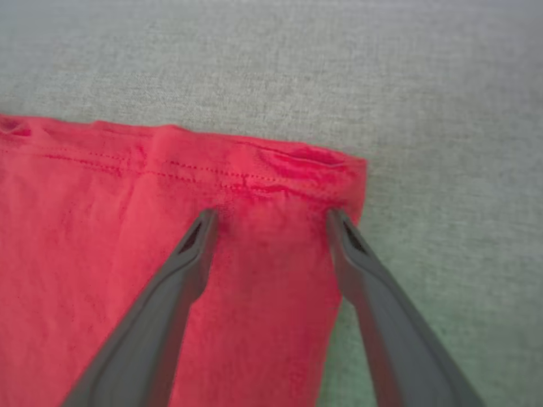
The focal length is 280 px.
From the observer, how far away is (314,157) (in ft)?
0.407

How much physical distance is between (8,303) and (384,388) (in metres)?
0.169

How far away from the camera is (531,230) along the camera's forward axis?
0.110 metres

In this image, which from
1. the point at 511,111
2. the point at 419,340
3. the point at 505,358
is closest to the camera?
the point at 419,340

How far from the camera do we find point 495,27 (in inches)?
5.12

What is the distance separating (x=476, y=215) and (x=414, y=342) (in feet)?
0.257

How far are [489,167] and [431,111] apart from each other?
0.116 feet

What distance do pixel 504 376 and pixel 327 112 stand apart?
0.426ft

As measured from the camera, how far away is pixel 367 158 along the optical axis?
0.408 feet

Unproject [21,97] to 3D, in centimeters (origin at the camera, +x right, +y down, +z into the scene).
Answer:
(-15.8, -6.7, 16.5)

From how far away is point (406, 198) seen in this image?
0.118 m

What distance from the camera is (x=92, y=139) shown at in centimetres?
14.1

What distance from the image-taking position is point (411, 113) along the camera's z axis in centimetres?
12.8

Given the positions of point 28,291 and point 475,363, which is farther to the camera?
point 28,291

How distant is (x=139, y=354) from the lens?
5.8cm

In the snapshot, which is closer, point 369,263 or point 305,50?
point 369,263

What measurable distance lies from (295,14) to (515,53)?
11.1cm

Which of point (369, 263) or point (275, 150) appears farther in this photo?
point (275, 150)

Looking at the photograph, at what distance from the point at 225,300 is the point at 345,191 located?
6.8cm

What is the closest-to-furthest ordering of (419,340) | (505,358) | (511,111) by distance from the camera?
(419,340) < (505,358) < (511,111)

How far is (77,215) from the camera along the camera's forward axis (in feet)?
0.438

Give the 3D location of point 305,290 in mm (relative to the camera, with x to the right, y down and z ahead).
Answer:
(14, 35, 112)

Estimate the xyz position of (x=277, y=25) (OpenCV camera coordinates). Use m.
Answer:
(0.003, -0.097, 0.148)
